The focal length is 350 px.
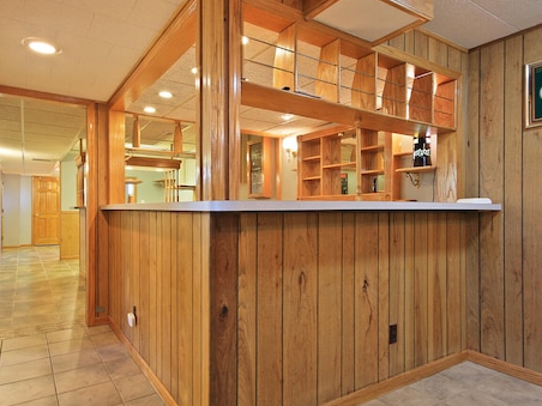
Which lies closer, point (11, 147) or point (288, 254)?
point (288, 254)

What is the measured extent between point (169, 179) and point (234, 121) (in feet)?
20.7

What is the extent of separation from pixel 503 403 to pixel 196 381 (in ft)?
5.50

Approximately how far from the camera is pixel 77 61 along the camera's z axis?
7.54 ft

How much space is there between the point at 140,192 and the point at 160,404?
9.77m

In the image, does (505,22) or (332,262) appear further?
(505,22)

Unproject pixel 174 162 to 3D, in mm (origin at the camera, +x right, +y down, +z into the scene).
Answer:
(-1657, -693, 5934)

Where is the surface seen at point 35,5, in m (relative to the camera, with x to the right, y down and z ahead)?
(-1.14, -0.96, 1.64)

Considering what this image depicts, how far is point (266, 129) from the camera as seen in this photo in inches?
200

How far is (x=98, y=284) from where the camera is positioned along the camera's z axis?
3.16 metres

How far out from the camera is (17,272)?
549cm

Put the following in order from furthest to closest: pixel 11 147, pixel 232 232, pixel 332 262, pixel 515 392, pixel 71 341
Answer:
pixel 11 147
pixel 71 341
pixel 515 392
pixel 332 262
pixel 232 232

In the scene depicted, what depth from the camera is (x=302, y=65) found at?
106 inches

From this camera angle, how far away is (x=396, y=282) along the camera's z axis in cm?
211

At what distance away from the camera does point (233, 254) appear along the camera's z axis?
149cm

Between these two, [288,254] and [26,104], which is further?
[26,104]

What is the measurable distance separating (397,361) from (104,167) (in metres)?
2.81

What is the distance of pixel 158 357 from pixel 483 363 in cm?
213

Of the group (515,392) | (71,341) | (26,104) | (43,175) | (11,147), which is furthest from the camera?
(43,175)

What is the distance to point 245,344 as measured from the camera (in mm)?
1530

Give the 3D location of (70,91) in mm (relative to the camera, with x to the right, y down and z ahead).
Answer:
(-1706, -944, 2892)

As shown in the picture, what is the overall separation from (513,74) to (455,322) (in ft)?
5.48

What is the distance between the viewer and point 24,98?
296cm
